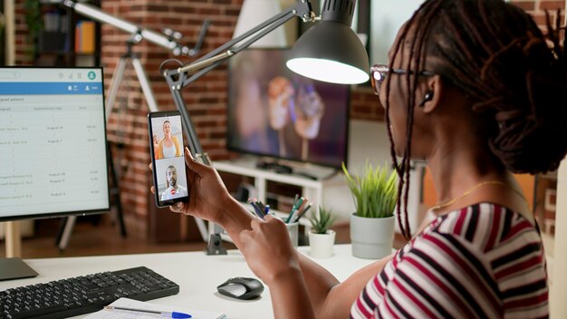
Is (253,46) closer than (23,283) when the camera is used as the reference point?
No

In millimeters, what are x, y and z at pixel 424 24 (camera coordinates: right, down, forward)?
(192, -185, 1008)

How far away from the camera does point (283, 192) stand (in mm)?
4805

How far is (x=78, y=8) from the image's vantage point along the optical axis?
448cm

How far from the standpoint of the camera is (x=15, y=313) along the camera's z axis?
1.34 m

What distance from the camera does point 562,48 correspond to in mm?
1016

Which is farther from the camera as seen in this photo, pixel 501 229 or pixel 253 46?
pixel 253 46

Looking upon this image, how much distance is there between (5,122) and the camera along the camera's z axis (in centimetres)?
162

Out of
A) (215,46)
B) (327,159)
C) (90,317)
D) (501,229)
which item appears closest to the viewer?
(501,229)

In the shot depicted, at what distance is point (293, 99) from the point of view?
13.8 feet

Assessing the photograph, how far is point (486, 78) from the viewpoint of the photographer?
95 centimetres

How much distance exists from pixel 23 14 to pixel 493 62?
18.2ft

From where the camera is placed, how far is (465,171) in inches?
40.6

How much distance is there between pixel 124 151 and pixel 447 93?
4.14m

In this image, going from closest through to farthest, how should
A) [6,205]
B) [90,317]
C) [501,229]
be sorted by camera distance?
[501,229]
[90,317]
[6,205]

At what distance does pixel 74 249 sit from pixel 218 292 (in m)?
3.04

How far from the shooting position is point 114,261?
5.75 feet

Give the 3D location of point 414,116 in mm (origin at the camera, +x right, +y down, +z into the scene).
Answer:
(186, -61, 1050)

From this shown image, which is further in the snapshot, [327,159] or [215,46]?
[215,46]

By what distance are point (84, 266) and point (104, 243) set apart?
2923mm

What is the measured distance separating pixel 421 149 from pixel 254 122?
3471 millimetres

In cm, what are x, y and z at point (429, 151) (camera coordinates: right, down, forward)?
(21, -1, 107)

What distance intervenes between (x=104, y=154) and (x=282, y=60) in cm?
266
